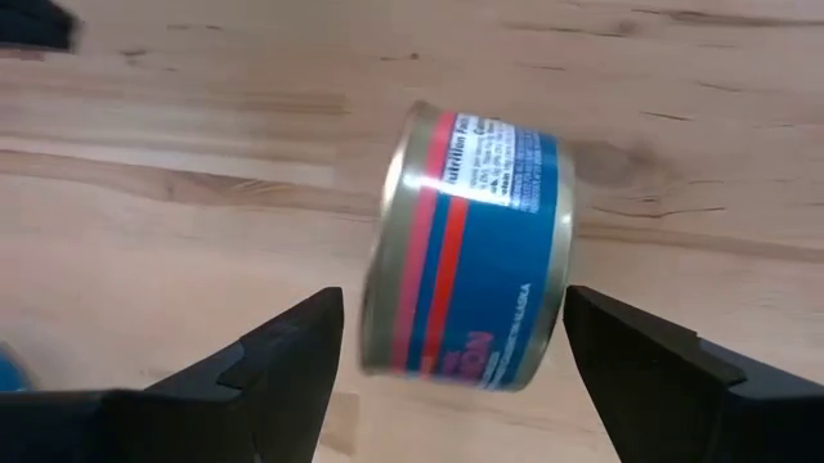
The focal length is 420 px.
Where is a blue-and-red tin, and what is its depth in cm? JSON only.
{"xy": [466, 243], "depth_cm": 9.1}
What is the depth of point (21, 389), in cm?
22.0
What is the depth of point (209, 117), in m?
0.187
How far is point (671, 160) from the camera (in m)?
0.156
